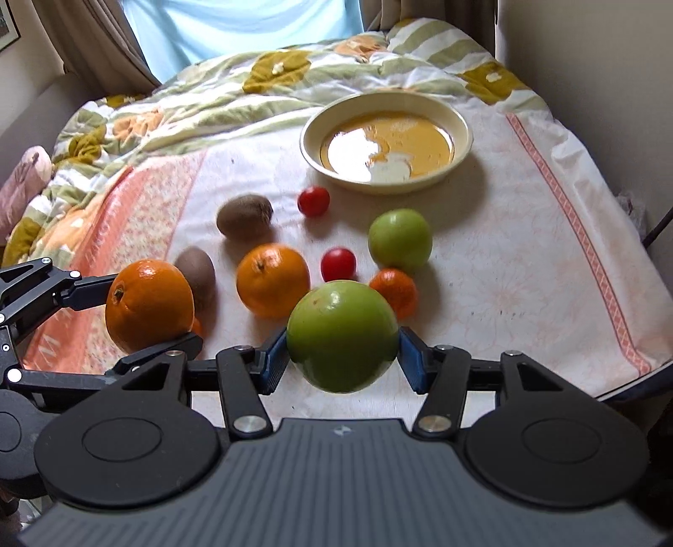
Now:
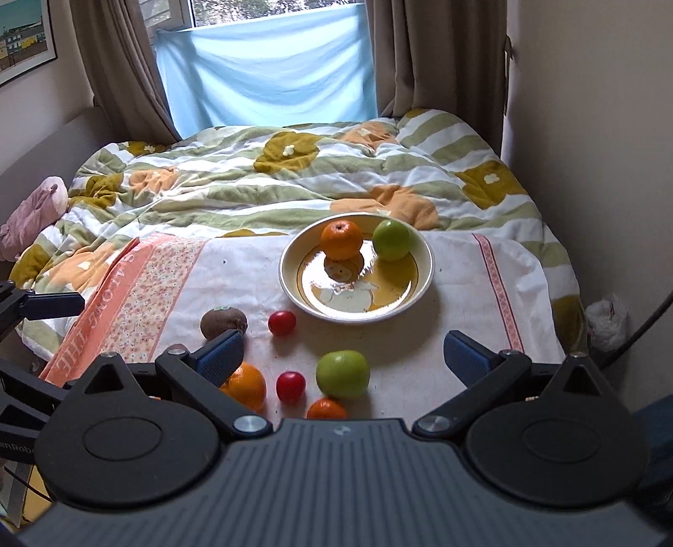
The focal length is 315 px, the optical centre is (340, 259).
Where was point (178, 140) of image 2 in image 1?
[157, 85]
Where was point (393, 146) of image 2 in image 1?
[387, 54]
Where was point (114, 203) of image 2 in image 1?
[100, 156]
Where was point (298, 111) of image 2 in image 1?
[280, 36]
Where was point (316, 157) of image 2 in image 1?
[308, 70]
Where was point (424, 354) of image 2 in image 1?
[479, 218]
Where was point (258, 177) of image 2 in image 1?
[249, 98]
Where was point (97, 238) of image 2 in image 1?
[87, 194]
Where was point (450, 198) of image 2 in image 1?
[456, 94]
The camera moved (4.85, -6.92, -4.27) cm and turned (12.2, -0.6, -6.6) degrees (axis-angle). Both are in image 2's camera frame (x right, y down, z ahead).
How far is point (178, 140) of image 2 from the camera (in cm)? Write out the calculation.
In image 1: (157, 85)
Lens distortion: too large to triangulate
Estimated depth ≈ 151.5 cm
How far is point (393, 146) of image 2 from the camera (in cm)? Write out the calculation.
In image 1: (387, 54)
Lens distortion: too large to triangulate
Estimated depth ≈ 109.5 cm
